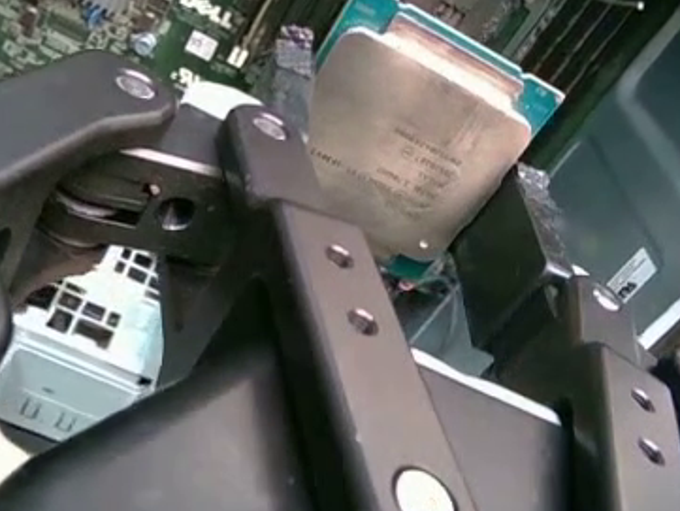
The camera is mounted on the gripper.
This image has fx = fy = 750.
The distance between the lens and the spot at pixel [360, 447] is 6.4 cm.
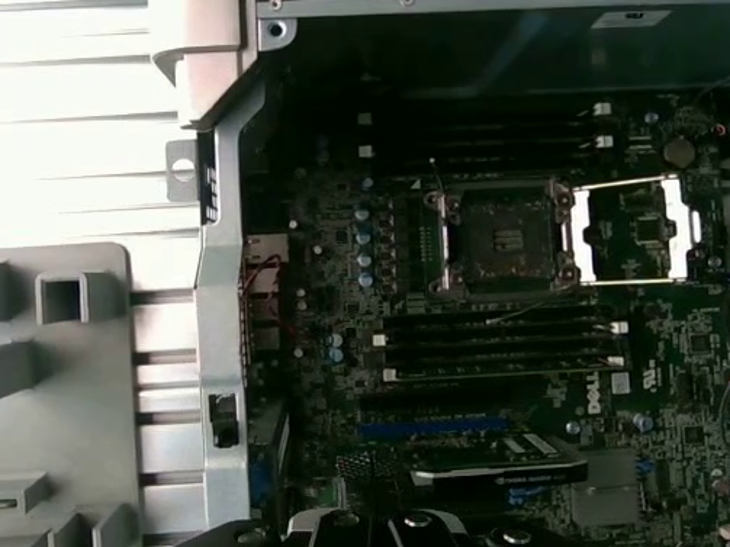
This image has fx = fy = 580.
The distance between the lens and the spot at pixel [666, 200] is 33.6 cm.
